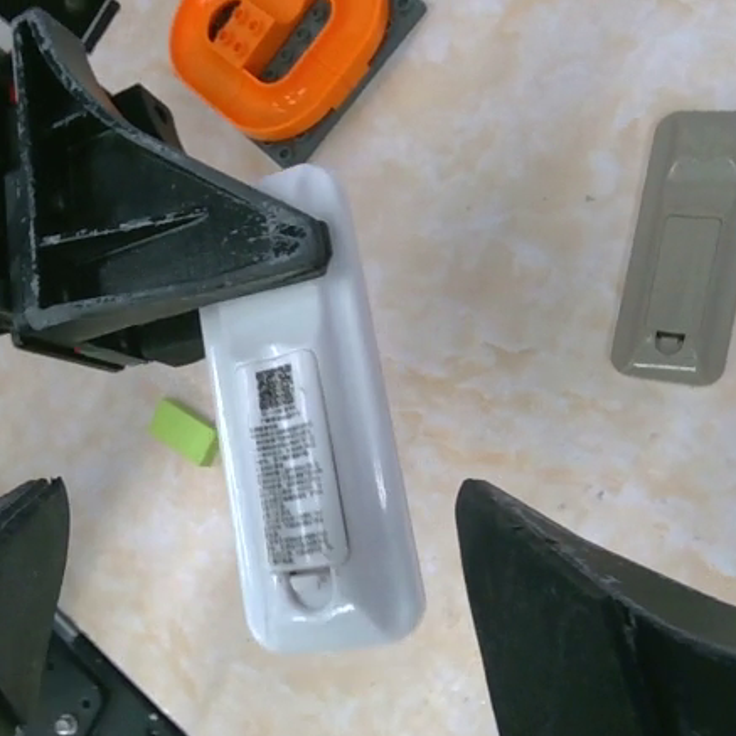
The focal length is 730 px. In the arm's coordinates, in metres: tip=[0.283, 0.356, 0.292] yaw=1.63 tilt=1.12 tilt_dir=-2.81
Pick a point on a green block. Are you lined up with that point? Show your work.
Green block: at (179, 428)
Spot straight below the gripper: (332, 499)
Offset right in the picture ~ -0.202 m
Offset up in the picture ~ 0.055 m
Picture right, in the arm's axes = (cos(yaw), sin(yaw)) = (cos(1.63), sin(1.63)) = (-0.059, 0.998)
Picture up, in the arm's axes = (-sin(yaw), cos(yaw)) = (-0.998, -0.059)
Move = offset right * picture right + offset up * picture up = -0.202 * (-0.059, 0.998) + 0.055 * (-0.998, -0.059) = (-0.043, -0.205) m
New position = tip + move = (0.283, 0.356) + (-0.043, -0.205) = (0.240, 0.151) m
Distance to move = sqrt((-0.043)**2 + (-0.205)**2) = 0.209 m
Lined up (within 0.02 m)? 0.209 >= 0.02, so no
